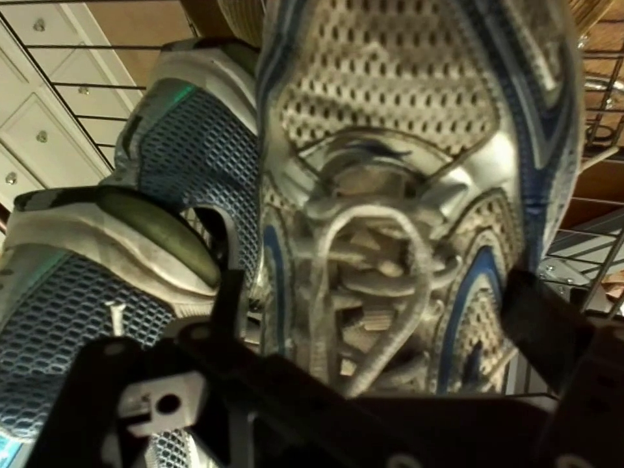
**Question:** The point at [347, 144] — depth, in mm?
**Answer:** 139 mm

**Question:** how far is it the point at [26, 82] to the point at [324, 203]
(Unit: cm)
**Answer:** 175 cm

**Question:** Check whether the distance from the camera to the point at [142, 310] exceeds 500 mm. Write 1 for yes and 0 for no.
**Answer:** 0

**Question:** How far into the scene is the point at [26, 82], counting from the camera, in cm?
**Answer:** 153 cm

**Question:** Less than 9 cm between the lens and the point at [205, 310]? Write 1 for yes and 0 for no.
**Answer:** 0

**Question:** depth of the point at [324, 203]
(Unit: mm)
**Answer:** 141 mm

